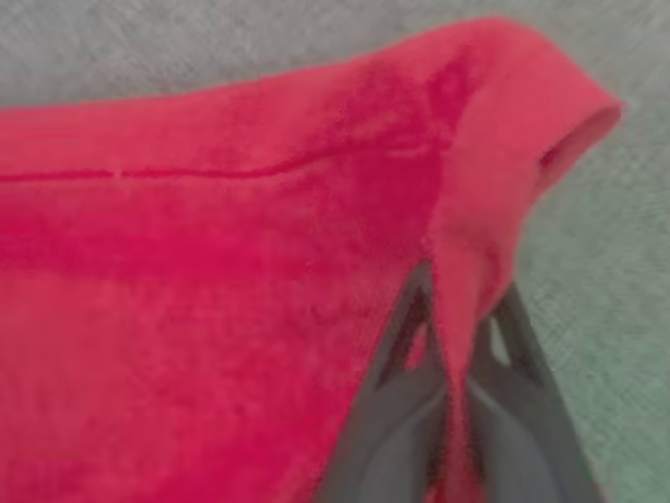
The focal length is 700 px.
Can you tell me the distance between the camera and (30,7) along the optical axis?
167mm

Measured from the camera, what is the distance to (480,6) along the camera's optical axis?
6.20 inches

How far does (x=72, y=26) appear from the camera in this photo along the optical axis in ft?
0.55

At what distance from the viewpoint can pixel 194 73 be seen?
163 millimetres

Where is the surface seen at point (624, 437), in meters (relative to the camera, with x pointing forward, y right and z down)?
(0.152, 0.064, 0.041)

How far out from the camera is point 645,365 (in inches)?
5.97

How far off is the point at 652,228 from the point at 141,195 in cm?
11.0

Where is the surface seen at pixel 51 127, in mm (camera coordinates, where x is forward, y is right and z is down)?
(150, -58, -26)

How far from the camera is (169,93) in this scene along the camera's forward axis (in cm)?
16.3

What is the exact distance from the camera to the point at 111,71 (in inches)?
6.49

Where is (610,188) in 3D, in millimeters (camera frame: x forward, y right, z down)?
(154, 64, -14)

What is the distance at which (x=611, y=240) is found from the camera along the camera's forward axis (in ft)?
0.50

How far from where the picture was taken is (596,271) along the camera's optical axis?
153 millimetres
